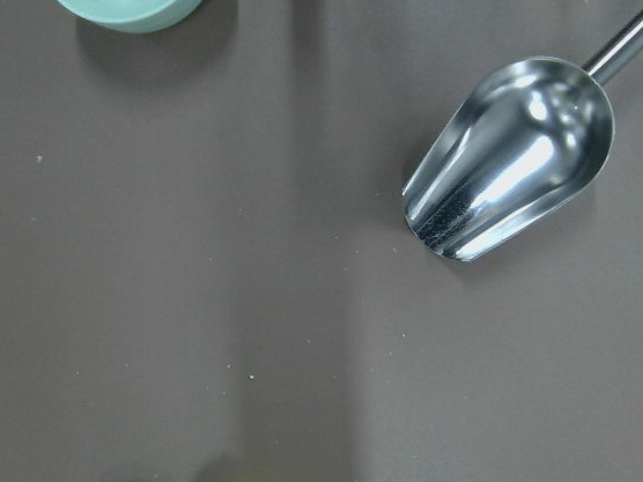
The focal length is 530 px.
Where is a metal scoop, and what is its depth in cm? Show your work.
Location: (529, 139)
Edge pixels: (509, 65), (609, 150)
Size in the image = √((609 − 509)² + (150 − 65)²) = 131 px
True size ≈ 8.5 cm
Depth = focal length × true size ÷ size in the image = 530 × 8.5 ÷ 131 = 34.4 cm
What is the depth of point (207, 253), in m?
0.41
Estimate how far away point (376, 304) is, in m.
0.39
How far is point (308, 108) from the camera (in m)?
0.41
